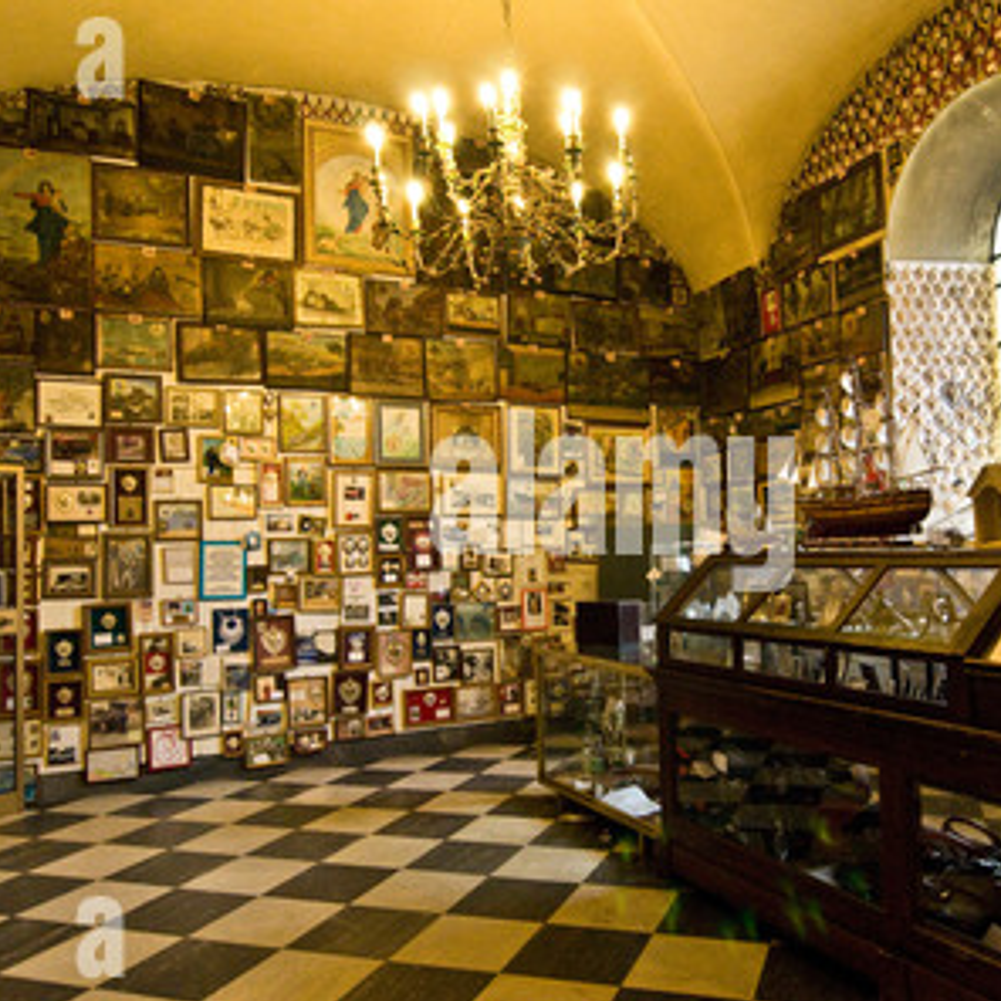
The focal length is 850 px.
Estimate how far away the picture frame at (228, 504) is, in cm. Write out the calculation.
Edge pixels: (205, 502), (258, 502)
Actual span ≈ 35.3 cm
Span in pixels = 258 − 205 = 53 px
Distance = focal length × actual span ÷ span in pixels = 850 × 35.3 ÷ 53 = 566.1 cm
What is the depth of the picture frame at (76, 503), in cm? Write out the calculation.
Edge pixels: (45, 503), (106, 503)
Actual span ≈ 37.9 cm
Span in pixels = 106 − 45 = 61 px
Distance = focal length × actual span ÷ span in pixels = 850 × 37.9 ÷ 61 = 528.1 cm
